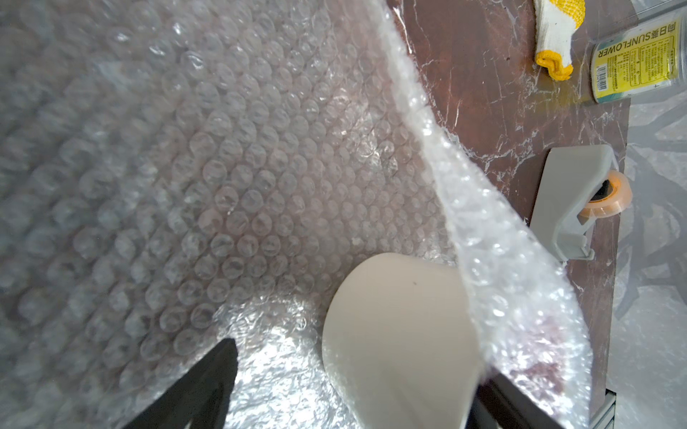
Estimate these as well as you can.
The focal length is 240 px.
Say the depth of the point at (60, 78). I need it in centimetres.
7.9
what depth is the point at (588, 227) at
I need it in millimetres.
261
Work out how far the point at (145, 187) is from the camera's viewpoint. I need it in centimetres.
9.2
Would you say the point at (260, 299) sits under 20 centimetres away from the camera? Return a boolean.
true
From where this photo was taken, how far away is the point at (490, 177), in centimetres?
21.9
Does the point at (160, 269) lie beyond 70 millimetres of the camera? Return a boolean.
true
